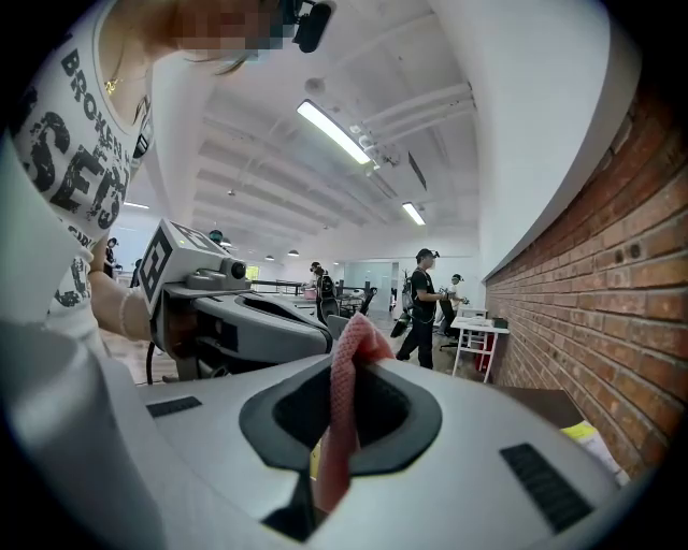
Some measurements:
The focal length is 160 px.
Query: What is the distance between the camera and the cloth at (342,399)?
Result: 0.07 m.
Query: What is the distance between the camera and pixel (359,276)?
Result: 5.44 m.
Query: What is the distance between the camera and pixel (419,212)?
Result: 3.67 m.
